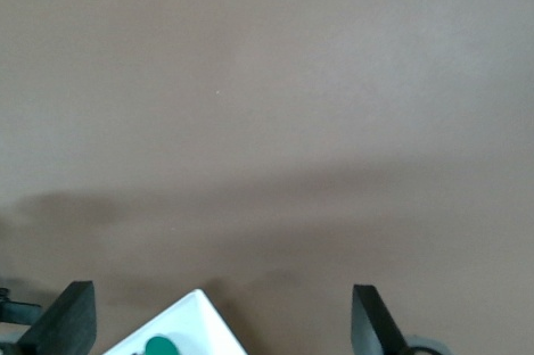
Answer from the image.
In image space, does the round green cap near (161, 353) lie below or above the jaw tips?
The round green cap near (161, 353) appears below the jaw tips in the photo.
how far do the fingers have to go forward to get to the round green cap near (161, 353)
Approx. 23.5 cm.
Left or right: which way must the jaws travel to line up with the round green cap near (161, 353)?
Left, that's it.
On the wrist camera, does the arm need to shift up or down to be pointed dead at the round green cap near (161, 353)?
Camera frame says down.
